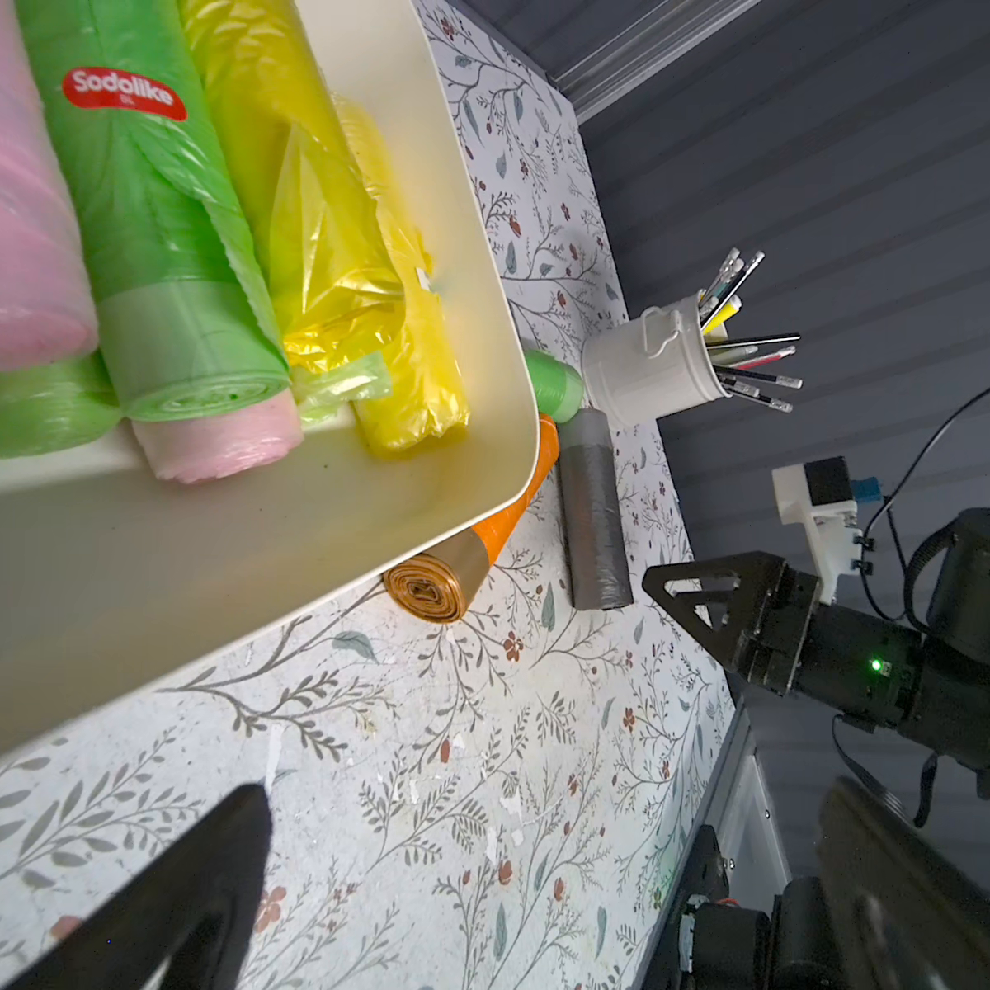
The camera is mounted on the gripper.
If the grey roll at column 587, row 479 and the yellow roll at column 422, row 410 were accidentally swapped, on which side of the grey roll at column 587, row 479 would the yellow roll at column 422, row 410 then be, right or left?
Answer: right
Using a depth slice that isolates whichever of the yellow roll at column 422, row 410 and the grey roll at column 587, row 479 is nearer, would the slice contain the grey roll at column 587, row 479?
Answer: no
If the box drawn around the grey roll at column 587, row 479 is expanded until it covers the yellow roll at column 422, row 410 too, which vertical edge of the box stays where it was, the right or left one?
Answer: right
